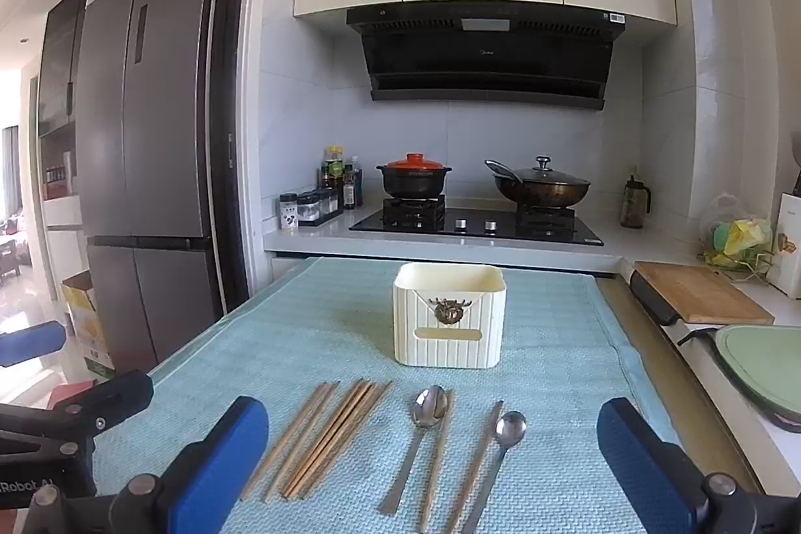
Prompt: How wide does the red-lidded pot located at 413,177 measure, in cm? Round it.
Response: 20 cm

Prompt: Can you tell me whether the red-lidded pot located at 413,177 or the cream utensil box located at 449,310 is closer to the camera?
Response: the cream utensil box

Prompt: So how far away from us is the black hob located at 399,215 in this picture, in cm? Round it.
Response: 127 cm

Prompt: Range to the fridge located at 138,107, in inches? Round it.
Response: 39 in

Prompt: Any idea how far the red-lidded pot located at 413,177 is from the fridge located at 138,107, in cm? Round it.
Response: 101 cm

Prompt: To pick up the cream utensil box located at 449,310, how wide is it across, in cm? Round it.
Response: 16 cm

